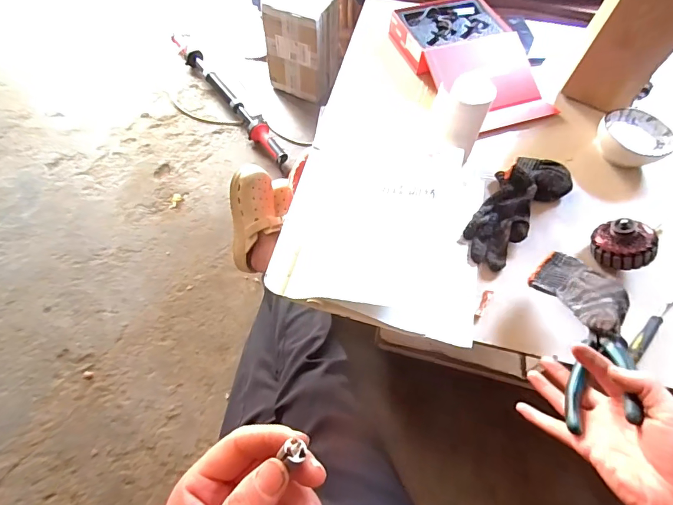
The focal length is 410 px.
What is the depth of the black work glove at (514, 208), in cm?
63.5
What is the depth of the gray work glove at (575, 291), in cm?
48.2
